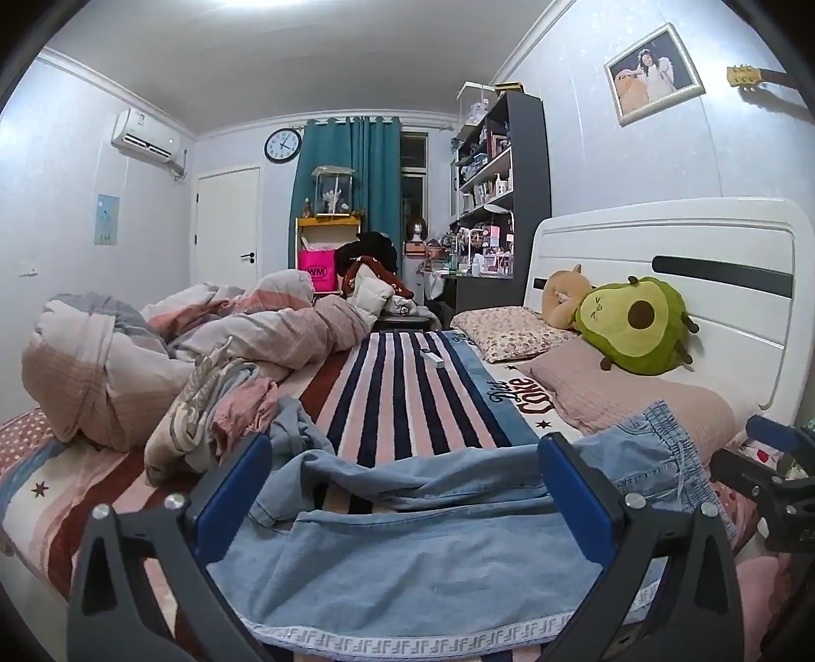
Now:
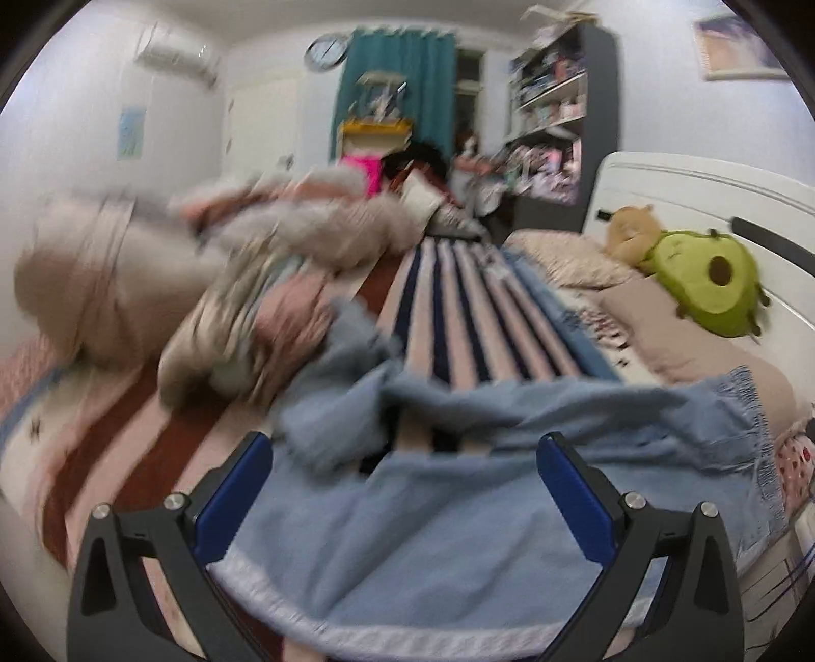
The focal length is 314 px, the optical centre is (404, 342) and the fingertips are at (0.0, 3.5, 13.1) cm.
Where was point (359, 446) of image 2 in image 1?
[289, 508]
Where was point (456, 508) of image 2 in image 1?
[361, 552]
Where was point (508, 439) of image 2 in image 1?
[409, 503]
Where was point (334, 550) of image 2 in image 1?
[269, 578]
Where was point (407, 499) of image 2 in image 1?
[318, 541]
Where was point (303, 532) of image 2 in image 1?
[250, 567]
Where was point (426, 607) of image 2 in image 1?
[332, 617]
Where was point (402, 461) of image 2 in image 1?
[313, 514]
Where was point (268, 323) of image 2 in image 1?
[223, 420]
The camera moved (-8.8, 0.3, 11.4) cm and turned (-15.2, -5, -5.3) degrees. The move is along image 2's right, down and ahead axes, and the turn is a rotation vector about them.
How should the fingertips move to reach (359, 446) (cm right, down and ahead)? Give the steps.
Same point in image 1: (289, 508)
Lens distortion: too large to triangulate
Estimated depth ≈ 28.6 cm
Right of the camera ≈ -4.4 cm
Down from the camera ≈ 9.9 cm
Offset = (right, down, depth) - fingertips = (-4.4, 9.9, 28.6) - (0.0, 3.5, 13.1) = (-4.4, 6.4, 15.5) cm
Is that point where the fingertips would close? no
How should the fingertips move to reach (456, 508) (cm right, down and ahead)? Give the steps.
Same point in image 1: (361, 552)
Lens distortion: too large to triangulate
Estimated depth ≈ 25.6 cm
Right of the camera ≈ 4.7 cm
Down from the camera ≈ 15.2 cm
Offset = (right, down, depth) - fingertips = (4.7, 15.2, 25.6) - (0.0, 3.5, 13.1) = (4.7, 11.7, 12.5) cm
Is that point where the fingertips would close? no
